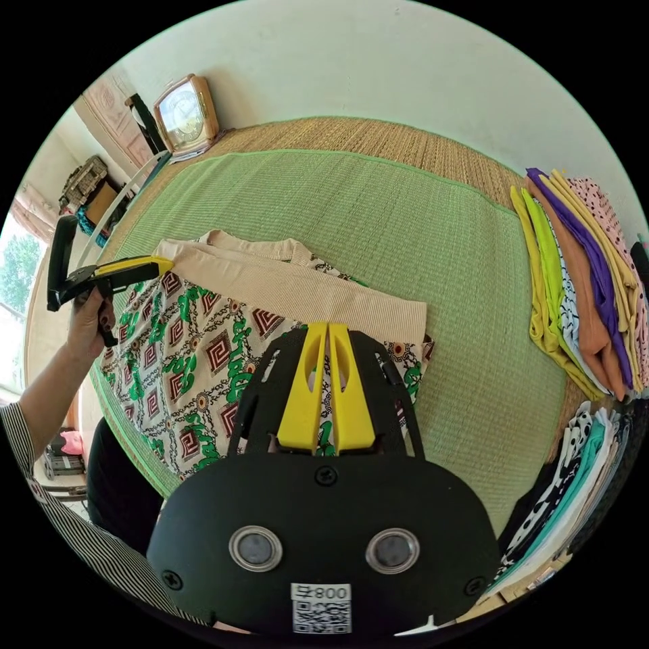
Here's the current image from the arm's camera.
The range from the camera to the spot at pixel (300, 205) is 27.8 cm.
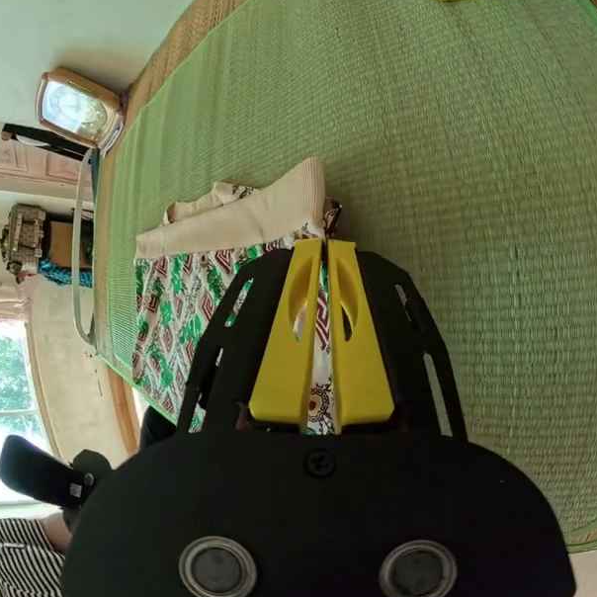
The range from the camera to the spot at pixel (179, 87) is 47.7 cm.
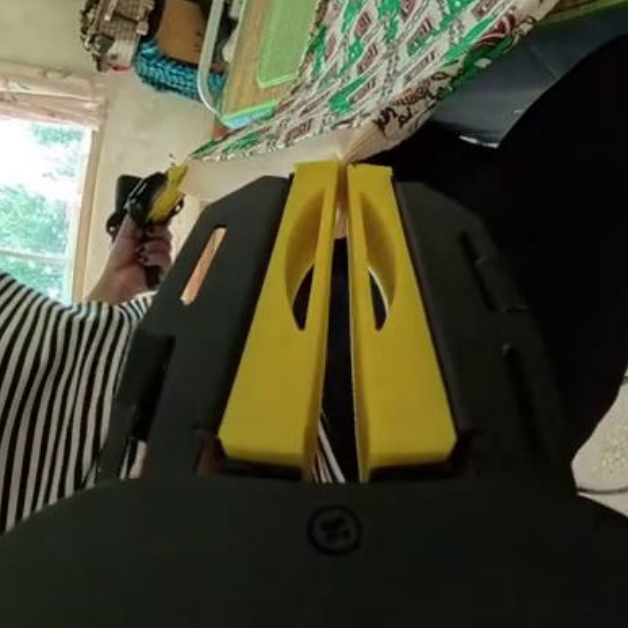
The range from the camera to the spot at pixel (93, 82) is 273.4 cm.
